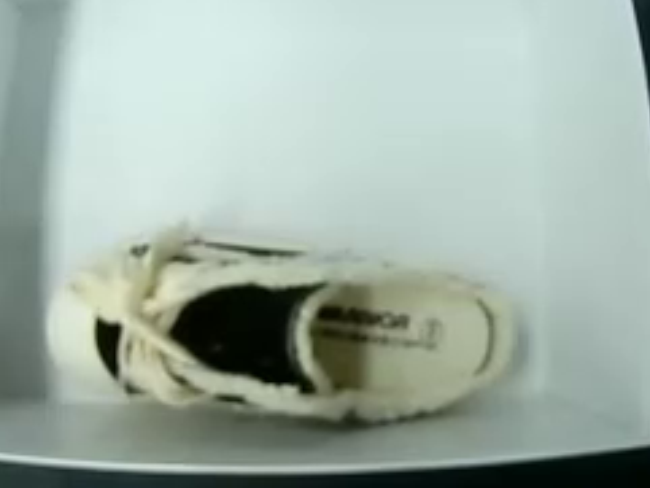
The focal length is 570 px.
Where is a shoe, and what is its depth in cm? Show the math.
Location: (182, 322)
Edge pixels: (270, 410), (291, 252)
Size in pixels = sqrt((291 - 270)^2 + (410 - 252)^2) = 159 px
True size ≈ 7.3 cm
Distance from the camera = focal length * true size / size in pixels = 570 * 7.3 / 159 = 26.2 cm
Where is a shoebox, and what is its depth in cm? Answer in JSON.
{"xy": [138, 41], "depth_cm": 34.0}
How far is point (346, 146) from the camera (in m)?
0.34
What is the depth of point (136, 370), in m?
0.27
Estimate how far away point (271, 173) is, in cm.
34.2
